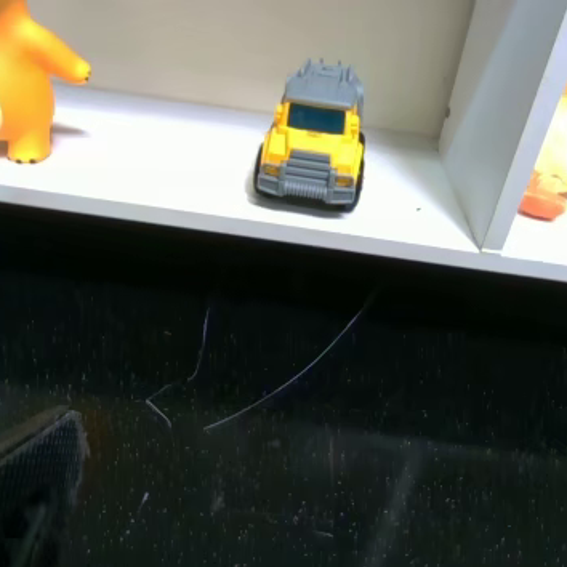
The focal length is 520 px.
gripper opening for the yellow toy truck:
6 cm
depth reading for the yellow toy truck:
30 cm
